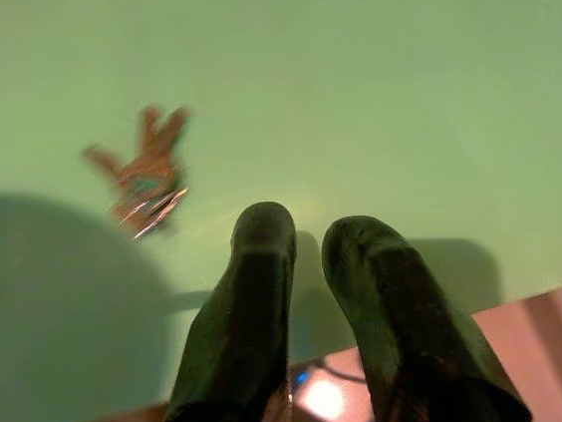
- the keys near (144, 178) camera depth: 15.1 centimetres
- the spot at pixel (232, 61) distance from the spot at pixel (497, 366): 15.1 centimetres
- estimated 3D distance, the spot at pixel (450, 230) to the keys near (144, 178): 10.9 centimetres
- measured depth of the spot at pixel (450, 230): 12.9 centimetres
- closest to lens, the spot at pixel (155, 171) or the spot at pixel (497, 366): the spot at pixel (497, 366)
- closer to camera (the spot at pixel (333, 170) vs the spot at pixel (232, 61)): the spot at pixel (333, 170)
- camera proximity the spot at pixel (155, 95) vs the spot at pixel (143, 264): the spot at pixel (143, 264)
